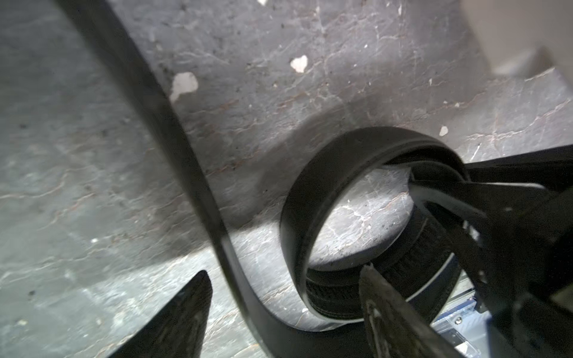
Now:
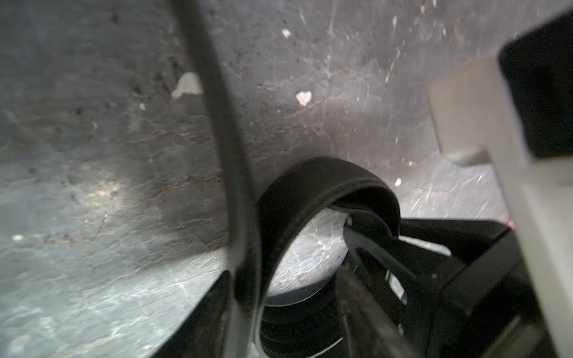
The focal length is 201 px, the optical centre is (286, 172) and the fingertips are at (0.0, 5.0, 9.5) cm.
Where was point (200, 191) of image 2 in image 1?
[219, 181]
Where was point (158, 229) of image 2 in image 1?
[192, 221]
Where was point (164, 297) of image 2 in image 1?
[214, 278]
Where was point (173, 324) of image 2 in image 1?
[228, 301]
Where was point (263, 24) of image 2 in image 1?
[236, 0]
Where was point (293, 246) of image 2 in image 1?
[327, 221]
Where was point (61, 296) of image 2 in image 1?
[136, 282]
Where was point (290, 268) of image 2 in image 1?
[328, 242]
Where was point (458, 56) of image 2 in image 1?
out of view
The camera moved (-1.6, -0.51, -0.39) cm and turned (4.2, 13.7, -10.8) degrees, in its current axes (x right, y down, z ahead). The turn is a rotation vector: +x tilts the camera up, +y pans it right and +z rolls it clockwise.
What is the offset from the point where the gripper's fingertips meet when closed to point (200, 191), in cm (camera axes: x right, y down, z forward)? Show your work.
In image 1: (219, 181)
Lens distortion: small
With the camera's turn undone = (219, 181) rotated by (-4.2, -13.7, 10.8) degrees = (158, 179)
Parallax in x = 158 - 200 = -42 px
Pixels from centre = 158 - 286 = -128 px
Depth = (focal length * move right - pixels from centre * move ahead) / parallax = (201 * (-1.6) - (-128) * (-0.39)) / (-42) = (-321.6 - 49.92) / (-42) = -371.52 / (-42) = 8.8 cm
Right of the camera = (x - centre x) * depth / focal length = (200 - 286) * 8.8 / 201 = -3.8 cm
Down from the camera = (y - centre y) * depth / focal length = (191 - 172) * 8.8 / 201 = 0.8 cm
Offset = (right, down, depth) - fingertips = (-3.8, 0.8, 8.8) - (0.0, 5.0, 9.5) = (-3.8, -4.2, -0.7) cm
Between the fingers? no
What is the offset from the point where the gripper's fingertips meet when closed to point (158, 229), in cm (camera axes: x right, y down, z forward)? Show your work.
In image 1: (192, 221)
Lens distortion: small
With the camera's turn undone = (192, 221) rotated by (-4.2, -13.7, 10.8) degrees = (111, 219)
Parallax in x = 111 - 158 = -47 px
Pixels from centre = 111 - 286 = -175 px
Depth = (focal length * move right - pixels from centre * move ahead) / parallax = (201 * (-1.6) - (-175) * (-0.39)) / (-47) = (-321.6 - 68.25) / (-47) = -389.85 / (-47) = 8.3 cm
Right of the camera: about -5.3 cm
Down from the camera: about 2.2 cm
Offset = (right, down, depth) - fingertips = (-5.3, 2.2, 8.3) - (0.0, 5.0, 9.5) = (-5.3, -2.8, -1.2) cm
Between the fingers? no
